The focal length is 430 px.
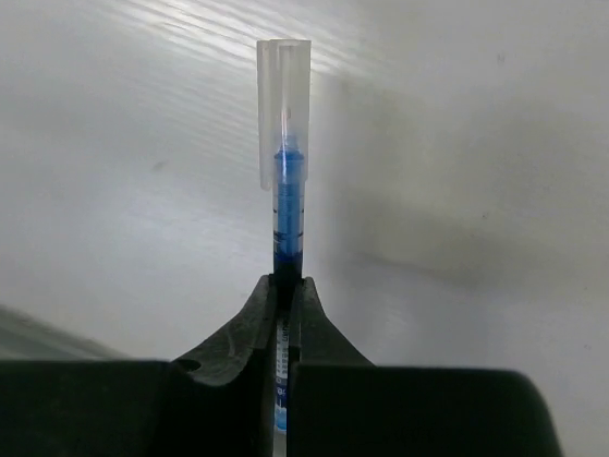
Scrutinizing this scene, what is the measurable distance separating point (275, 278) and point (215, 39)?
0.104m

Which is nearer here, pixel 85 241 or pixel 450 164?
pixel 450 164

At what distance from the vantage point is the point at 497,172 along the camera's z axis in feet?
0.566

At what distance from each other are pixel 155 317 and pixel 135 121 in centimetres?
9.8

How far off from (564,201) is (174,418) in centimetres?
18.1

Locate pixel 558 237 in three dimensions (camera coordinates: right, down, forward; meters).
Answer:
(0.105, 0.004, 0.176)

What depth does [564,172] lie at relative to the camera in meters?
0.169

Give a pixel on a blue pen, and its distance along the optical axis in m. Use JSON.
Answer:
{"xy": [289, 187], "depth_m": 0.127}

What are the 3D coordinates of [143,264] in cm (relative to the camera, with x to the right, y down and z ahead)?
(-8.0, 1.8, 21.1)

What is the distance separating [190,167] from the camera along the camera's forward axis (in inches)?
7.59

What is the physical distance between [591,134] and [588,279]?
61 mm

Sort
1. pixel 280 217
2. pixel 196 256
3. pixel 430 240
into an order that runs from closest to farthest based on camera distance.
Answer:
pixel 280 217 < pixel 430 240 < pixel 196 256

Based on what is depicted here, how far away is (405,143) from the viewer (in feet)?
0.575

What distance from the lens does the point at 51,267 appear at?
0.221 meters

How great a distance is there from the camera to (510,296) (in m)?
0.186

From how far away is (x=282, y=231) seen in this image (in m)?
0.133

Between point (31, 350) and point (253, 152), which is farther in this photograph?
point (31, 350)

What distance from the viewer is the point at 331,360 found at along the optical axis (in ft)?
0.257
